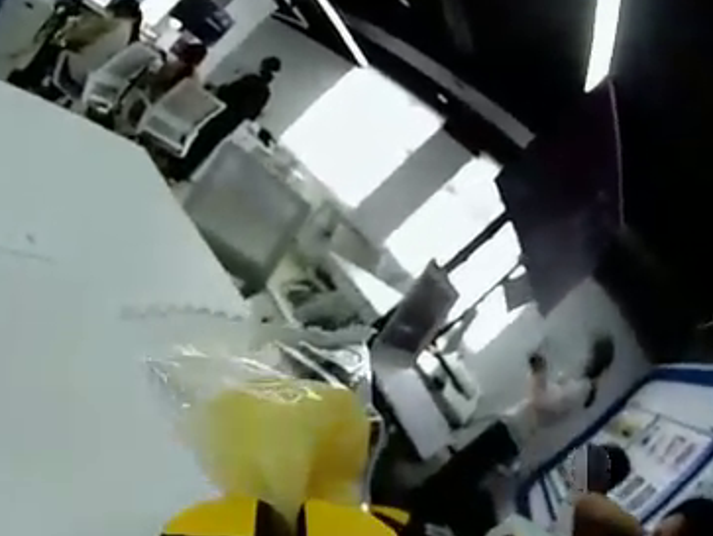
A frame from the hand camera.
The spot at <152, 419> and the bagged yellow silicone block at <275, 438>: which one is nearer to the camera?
the bagged yellow silicone block at <275, 438>
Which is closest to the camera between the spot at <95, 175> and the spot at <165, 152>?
the spot at <95, 175>
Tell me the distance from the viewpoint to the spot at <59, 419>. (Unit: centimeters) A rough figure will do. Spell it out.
twenty-eight centimetres
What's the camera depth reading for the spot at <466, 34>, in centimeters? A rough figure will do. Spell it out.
three hundred nine centimetres
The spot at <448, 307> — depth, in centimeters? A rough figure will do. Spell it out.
one hundred five centimetres
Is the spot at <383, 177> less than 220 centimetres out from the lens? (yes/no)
no
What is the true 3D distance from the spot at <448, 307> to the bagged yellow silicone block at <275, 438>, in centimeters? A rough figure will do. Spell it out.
ninety-seven centimetres
